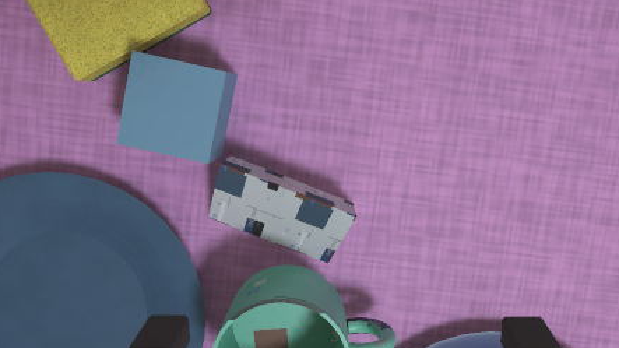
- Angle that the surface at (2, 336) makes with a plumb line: 90°
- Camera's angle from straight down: 7°
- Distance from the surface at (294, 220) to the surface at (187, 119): 3.4 inches
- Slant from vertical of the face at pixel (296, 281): 0°
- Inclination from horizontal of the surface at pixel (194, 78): 0°
